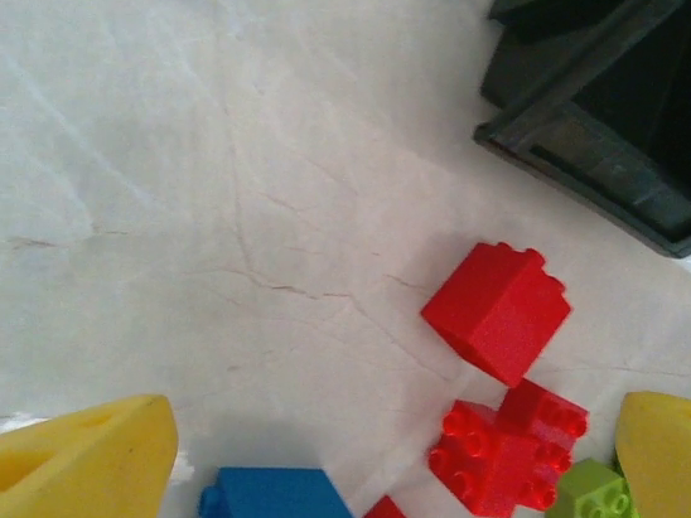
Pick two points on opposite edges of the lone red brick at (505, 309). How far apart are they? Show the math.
True size ≈ 4.3 cm
Opposite edges: (457, 269), (547, 344)
Size in pixels = √((547 - 457)² + (344 - 269)²) = 117 px
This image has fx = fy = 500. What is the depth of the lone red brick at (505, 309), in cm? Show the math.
Depth = focal length × true size / size in pixels = 500 × 4.3 / 117 = 18.4 cm
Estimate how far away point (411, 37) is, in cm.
17.5
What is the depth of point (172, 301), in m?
0.15
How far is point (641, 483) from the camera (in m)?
0.09
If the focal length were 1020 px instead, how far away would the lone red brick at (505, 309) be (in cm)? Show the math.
Depth = focal length × true size / size in pixels = 1020 × 4.3 / 117 = 37.5 cm
